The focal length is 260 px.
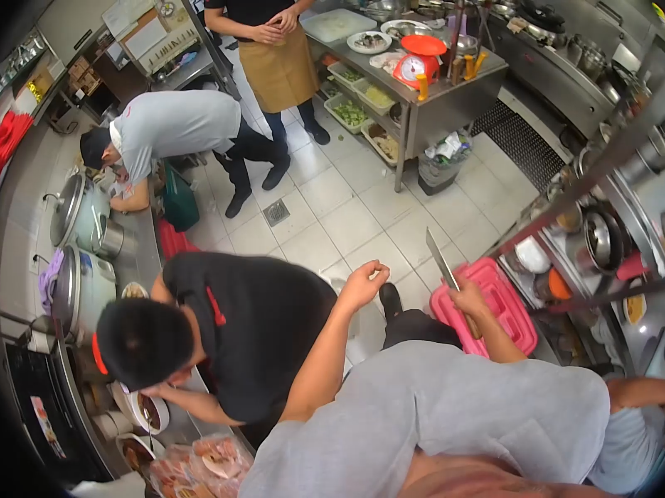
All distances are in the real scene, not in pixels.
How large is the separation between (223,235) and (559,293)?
6.186 ft

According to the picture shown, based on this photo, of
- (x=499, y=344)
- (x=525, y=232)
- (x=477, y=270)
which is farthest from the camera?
(x=477, y=270)

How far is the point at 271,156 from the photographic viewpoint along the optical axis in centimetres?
170.9

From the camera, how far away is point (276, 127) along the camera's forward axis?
1657mm

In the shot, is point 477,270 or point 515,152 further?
point 515,152

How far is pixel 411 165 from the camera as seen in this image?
53.41 inches

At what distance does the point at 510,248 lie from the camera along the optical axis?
29.18 inches

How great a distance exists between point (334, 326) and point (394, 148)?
4.012ft

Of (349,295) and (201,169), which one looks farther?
(201,169)

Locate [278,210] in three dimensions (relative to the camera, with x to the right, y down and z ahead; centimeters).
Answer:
(-36.1, -25.1, 164.7)

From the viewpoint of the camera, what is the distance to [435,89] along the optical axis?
2.517ft

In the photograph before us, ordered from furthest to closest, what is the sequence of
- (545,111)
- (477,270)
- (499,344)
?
(545,111) → (477,270) → (499,344)

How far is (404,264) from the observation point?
140.8cm

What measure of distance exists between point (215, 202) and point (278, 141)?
65.2 centimetres

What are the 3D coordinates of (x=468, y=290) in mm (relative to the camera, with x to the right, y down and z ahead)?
(303, 100, 514)

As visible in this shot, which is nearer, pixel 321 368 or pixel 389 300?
pixel 321 368

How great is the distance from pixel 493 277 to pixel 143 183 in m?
1.386

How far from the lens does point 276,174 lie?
1685mm

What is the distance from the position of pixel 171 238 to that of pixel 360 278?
99.3 centimetres

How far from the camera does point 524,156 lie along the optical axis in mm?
1426

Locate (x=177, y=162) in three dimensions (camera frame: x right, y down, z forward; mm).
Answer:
(-1226, -635, 1641)

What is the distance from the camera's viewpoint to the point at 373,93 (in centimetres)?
112.1

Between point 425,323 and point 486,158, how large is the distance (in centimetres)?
137.4
